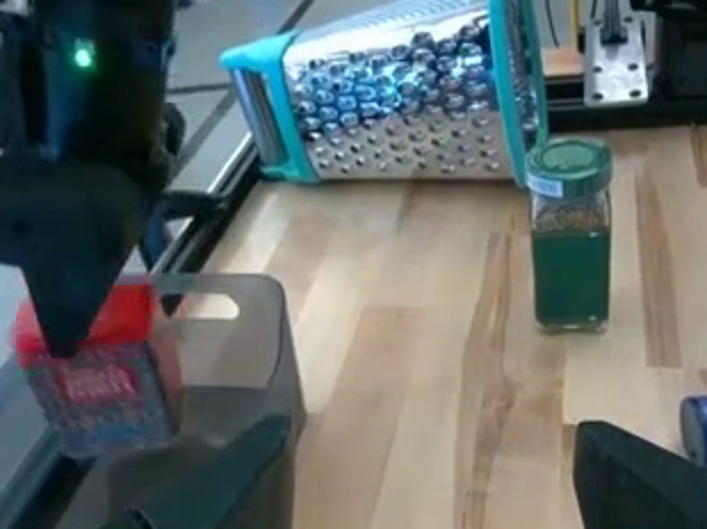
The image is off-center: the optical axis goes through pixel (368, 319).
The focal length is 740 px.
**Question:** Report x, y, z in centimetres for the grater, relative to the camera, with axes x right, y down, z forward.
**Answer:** (1.9, -16.2, 53.2)

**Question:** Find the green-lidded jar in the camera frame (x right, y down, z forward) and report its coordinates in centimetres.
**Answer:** (10.3, -8.0, 38.2)

